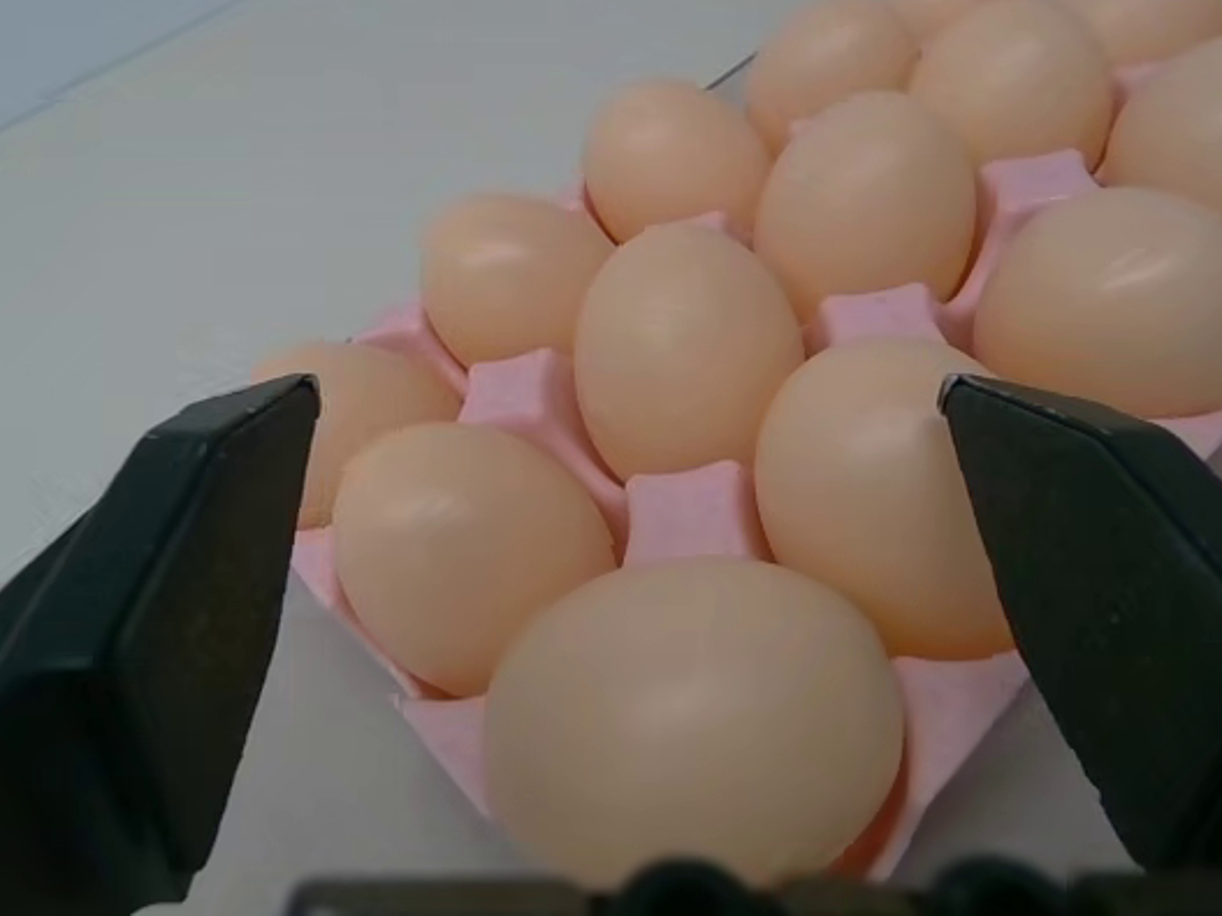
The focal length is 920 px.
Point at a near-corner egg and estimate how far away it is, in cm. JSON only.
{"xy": [694, 717], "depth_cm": 9.2}
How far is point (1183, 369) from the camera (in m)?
0.117
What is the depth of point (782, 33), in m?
0.212
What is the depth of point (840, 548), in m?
0.112
